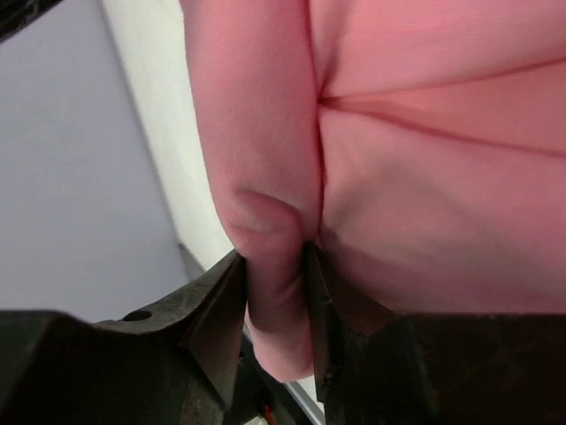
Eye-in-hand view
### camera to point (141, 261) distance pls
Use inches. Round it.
22 inches

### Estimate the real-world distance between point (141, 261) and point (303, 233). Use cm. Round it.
49 centimeters

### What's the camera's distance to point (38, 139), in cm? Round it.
45 centimeters

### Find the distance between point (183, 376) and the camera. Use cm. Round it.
6 centimeters

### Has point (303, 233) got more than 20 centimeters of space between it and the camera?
no

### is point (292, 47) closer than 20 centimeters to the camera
yes

